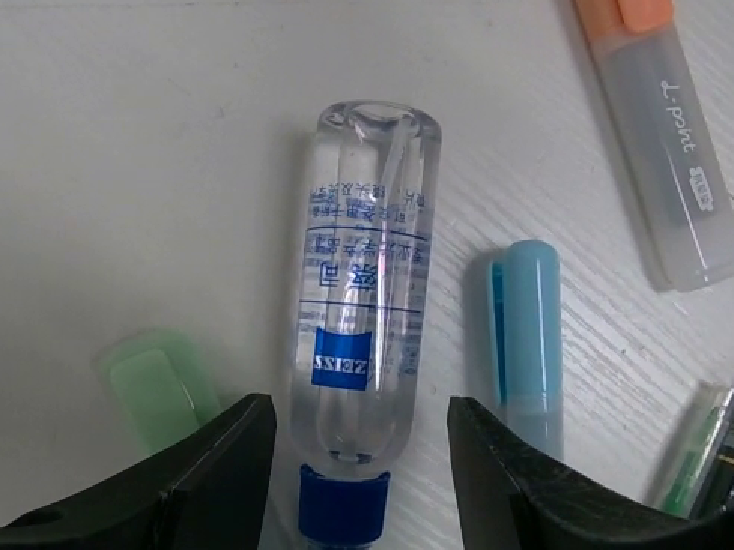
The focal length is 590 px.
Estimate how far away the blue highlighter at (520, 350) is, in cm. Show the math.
Physical size ≈ 1.9 cm
Opposite edges: (493, 351), (562, 349)
Size in pixels = sqrt((562 - 493)^2 + (351 - 349)^2) = 69 px
Depth = focal length * physical size / size in pixels = 590 * 1.9 / 69 = 16.2 cm
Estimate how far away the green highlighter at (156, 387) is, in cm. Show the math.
Physical size ≈ 2.2 cm
Opposite edges: (123, 407), (202, 361)
Size in pixels = sqrt((202 - 123)^2 + (407 - 361)^2) = 91 px
Depth = focal length * physical size / size in pixels = 590 * 2.2 / 91 = 14.3 cm
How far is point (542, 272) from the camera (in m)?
0.154
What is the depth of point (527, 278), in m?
0.154
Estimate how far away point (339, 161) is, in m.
0.138
